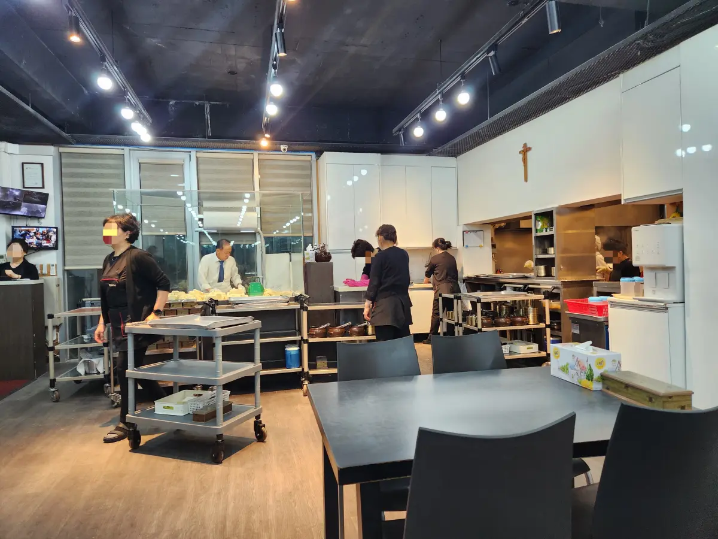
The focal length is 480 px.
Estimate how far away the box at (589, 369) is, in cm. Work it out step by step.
Opposite edges: (551, 344), (619, 370)
True span: about 27.5 cm
Span in pixels = sqrt((619 - 551)^2 + (370 - 344)^2) = 73 px
Distance from the camera = focal length * true span / span in pixels = 480 * 27.5 / 73 = 180.8 cm
